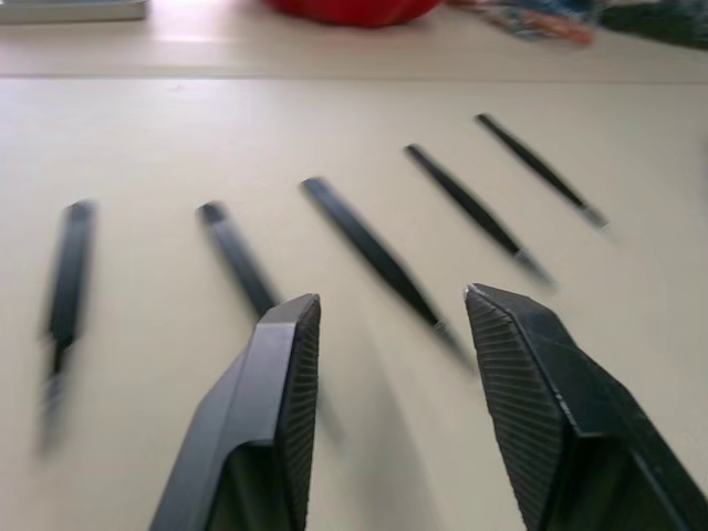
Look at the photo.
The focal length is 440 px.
What's the camera depth reading for the spot at <40, 236> (cm)?

About 15.2 cm from the camera.

Tell me the distance from the viewpoint to the spot at <402, 290>. (Unit: cm)

15.9 cm.

What's farther from the viewpoint: the spot at <242, 325> or the spot at <555, 222>?

The spot at <555, 222>, I'd say.

